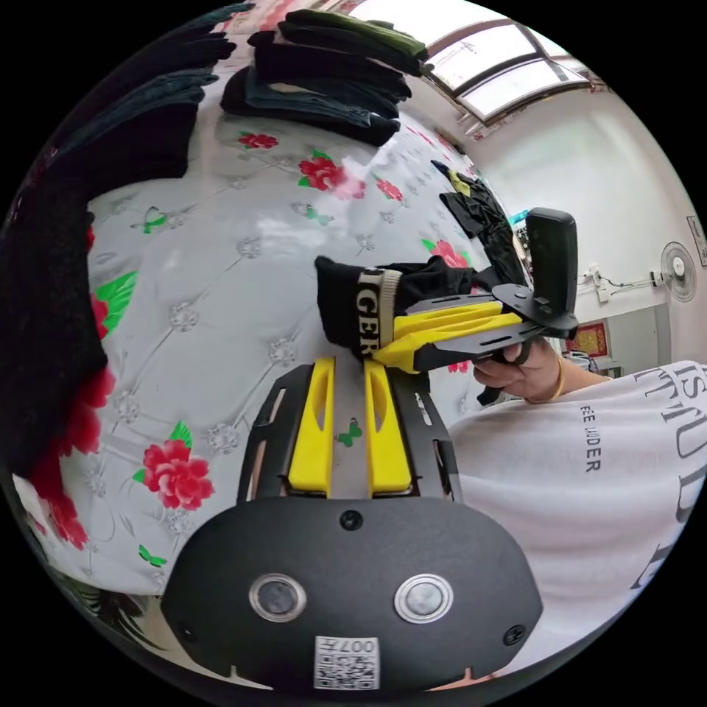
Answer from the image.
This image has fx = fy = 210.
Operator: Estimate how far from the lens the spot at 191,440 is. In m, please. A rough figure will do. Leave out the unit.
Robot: 0.18
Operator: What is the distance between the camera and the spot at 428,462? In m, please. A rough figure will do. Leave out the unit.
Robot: 0.07
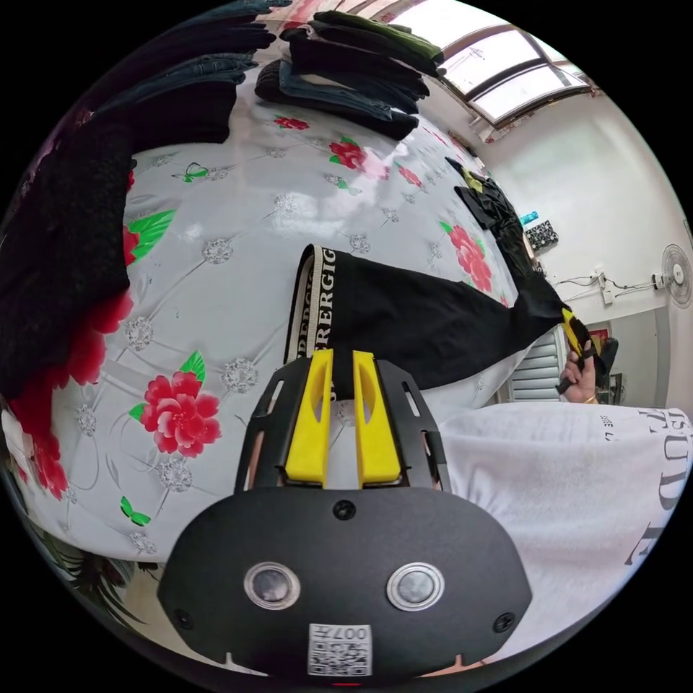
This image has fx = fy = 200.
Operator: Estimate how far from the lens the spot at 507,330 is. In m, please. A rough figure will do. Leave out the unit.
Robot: 0.45
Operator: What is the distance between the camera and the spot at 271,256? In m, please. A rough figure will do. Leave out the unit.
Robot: 0.23
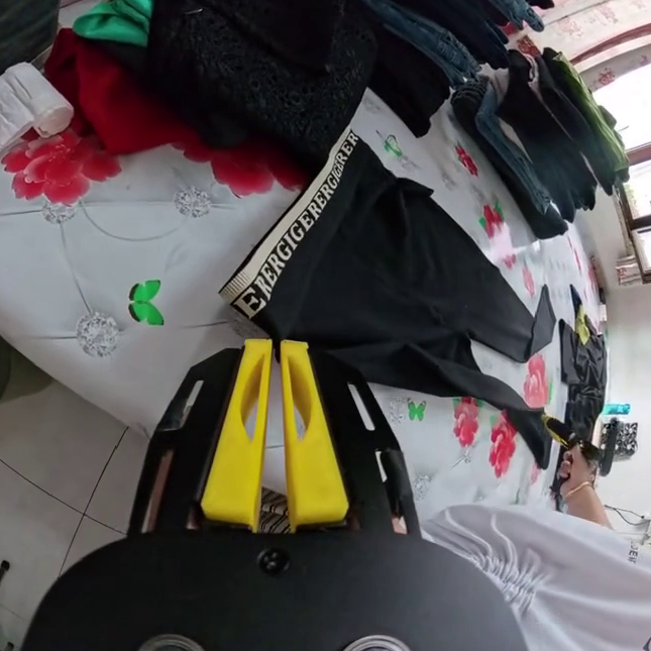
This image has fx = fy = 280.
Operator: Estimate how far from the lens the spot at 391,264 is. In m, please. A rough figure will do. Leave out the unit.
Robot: 0.38
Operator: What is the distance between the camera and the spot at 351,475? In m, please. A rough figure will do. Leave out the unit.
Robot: 0.07
